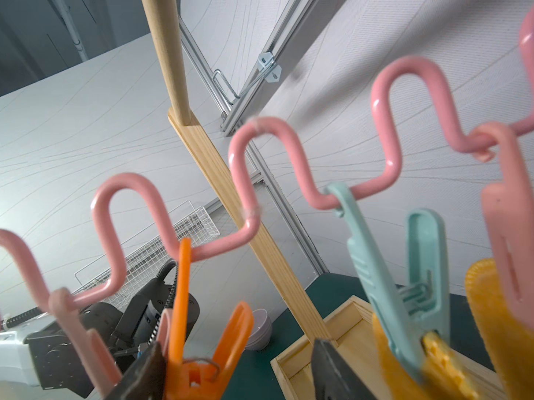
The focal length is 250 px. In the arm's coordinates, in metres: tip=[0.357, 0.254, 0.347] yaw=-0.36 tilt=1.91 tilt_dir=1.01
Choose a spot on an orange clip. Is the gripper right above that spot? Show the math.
Orange clip: pixel (181, 304)
Spot straight below the gripper: (235, 355)
Offset right in the picture ≈ -0.007 m
Offset up in the picture ≈ -0.003 m
Picture right, in the arm's axes = (cos(yaw), sin(yaw)) = (cos(-0.36), sin(-0.36)) = (0.936, -0.352)
Picture up, in the arm's axes = (-sin(yaw), cos(yaw)) = (0.352, 0.936)
Move = offset right * picture right + offset up * picture up = -0.007 * (0.936, -0.352) + (-0.003) * (0.352, 0.936) = (-0.008, 0.000) m
New position = tip + move = (0.357, 0.254) + (-0.008, 0.000) = (0.349, 0.254) m
Distance to move = sqrt((-0.008)^2 + 0.000^2) = 0.008 m
Lined up (within 0.02 m)? 0.008 < 0.02, so yes
